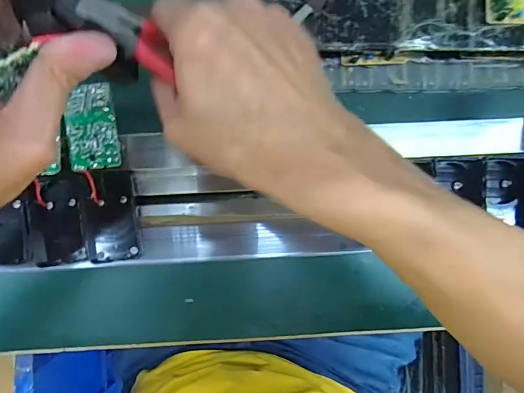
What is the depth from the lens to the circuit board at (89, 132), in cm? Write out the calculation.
Edge pixels: (85, 83), (98, 170)
Actual size across the view ~ 6.8 cm
Size in pixels = sqrt((98 - 85)**2 + (170 - 83)**2) = 88 px
Focal length ~ 400 px
Distance from the camera = focal length * actual size / size in pixels = 400 * 6.8 / 88 = 30.9 cm
